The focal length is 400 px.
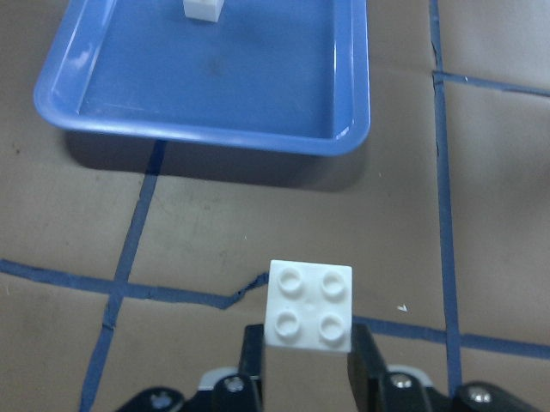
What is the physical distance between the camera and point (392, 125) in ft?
1.173

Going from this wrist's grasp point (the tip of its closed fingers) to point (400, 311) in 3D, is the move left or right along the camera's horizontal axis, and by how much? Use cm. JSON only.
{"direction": "right", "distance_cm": 7.7}

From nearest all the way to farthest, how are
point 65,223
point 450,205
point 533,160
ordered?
point 65,223
point 450,205
point 533,160

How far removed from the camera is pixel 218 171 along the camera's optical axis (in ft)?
1.069

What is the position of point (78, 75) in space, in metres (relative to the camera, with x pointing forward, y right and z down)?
(0.347, -0.172, -0.113)

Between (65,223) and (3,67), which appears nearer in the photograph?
(65,223)

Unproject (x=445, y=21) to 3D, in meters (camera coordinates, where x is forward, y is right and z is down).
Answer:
(0.419, 0.177, -0.195)

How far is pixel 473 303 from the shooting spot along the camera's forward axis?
0.294m

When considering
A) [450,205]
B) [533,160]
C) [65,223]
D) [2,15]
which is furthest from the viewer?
[2,15]

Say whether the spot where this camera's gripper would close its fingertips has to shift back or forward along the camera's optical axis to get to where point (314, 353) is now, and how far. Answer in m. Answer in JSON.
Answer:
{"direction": "forward", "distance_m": 0.112}

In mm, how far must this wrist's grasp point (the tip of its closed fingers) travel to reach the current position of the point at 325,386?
123

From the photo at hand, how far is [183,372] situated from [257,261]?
0.090 meters

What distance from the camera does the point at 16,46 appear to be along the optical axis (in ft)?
1.207

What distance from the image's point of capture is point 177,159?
328 mm

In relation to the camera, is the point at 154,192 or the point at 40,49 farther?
the point at 40,49

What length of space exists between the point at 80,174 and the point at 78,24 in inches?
5.57

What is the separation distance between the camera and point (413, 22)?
0.415 meters

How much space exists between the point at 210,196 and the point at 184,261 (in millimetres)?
56

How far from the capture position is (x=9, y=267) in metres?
0.283

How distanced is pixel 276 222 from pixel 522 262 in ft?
0.636

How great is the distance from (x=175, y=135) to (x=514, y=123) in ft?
0.996

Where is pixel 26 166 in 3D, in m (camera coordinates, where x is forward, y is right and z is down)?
(0.316, -0.199, -0.032)

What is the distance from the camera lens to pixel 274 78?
37.0cm

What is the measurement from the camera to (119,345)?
10.50 inches

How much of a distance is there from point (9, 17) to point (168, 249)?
0.291 metres

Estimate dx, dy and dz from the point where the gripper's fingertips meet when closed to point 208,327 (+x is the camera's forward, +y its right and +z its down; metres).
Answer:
(0.115, -0.059, 0.026)

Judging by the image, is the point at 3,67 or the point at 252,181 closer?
the point at 252,181
